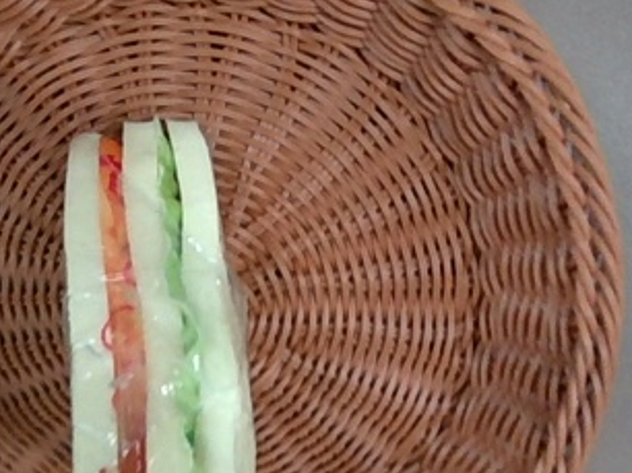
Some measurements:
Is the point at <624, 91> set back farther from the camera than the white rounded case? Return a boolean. I'd need a view that shows the white rounded case, and this one doesn't.
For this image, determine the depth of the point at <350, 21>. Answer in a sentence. The depth at the point at <350, 21> is 28.2 cm.
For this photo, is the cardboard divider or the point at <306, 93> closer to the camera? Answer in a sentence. No cardboard divider in view, so I can't say.
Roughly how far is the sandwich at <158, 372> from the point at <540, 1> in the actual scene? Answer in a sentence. The real-world distance between the sandwich at <158, 372> and the point at <540, 1> is approximately 19.6 cm.
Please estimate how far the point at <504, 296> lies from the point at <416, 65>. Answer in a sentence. The segment joining the point at <504, 296> and the point at <416, 65> has a length of 8.8 cm.
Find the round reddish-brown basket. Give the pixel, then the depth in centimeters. <455, 141>, 29.4 cm
